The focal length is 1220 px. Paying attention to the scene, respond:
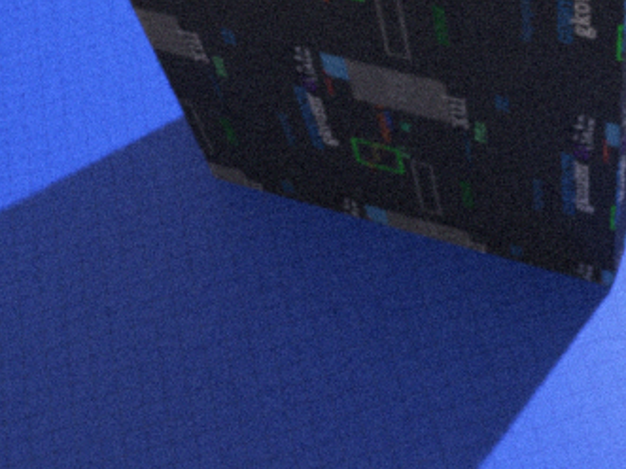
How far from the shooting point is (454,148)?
395 mm

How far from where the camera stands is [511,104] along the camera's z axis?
36.0cm

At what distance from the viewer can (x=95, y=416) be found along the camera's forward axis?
45.0 cm

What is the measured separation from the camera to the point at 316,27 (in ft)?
1.21

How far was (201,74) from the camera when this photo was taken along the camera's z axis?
423mm
